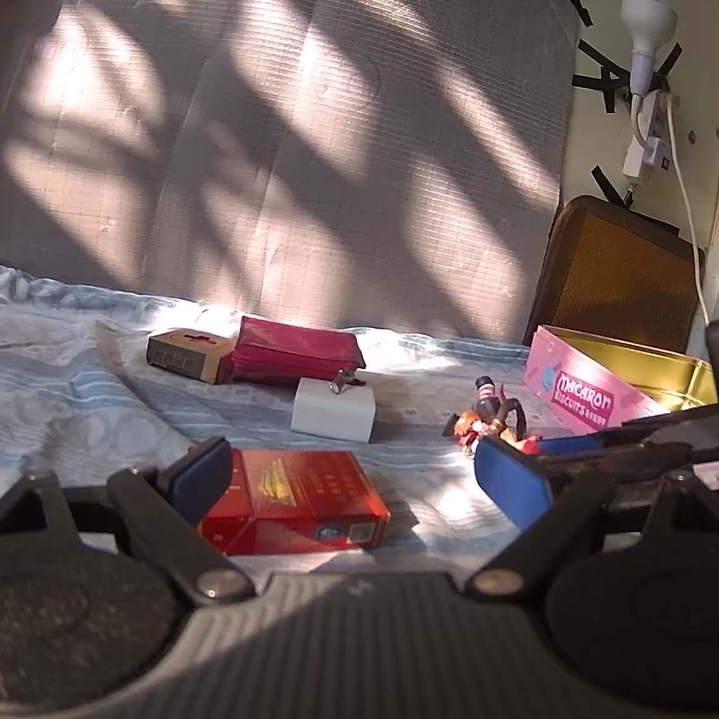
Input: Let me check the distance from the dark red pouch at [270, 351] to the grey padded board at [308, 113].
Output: 29.2 cm
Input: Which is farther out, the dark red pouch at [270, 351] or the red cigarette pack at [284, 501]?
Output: the dark red pouch
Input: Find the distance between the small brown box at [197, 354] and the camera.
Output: 34.7 cm
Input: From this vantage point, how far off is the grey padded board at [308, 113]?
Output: 47.3 cm
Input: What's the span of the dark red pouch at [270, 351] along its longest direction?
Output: 9.5 cm
